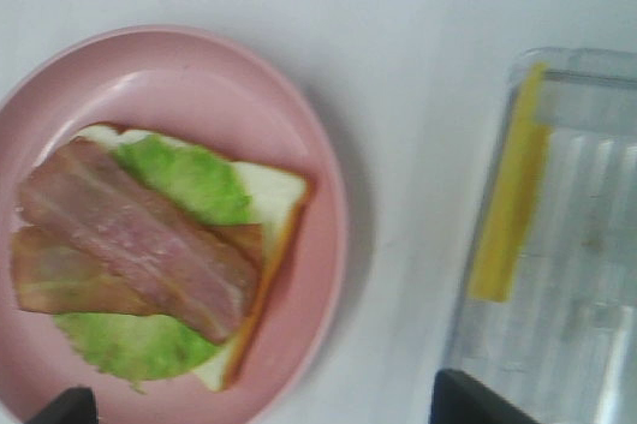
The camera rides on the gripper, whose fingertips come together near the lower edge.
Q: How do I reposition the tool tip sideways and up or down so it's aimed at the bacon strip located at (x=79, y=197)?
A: 7.9 cm left and 0.0 cm up
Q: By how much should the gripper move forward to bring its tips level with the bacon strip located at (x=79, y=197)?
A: 18.2 cm
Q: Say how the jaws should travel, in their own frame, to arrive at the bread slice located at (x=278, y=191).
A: 1.5 cm right, 0.7 cm up and 16.6 cm forward
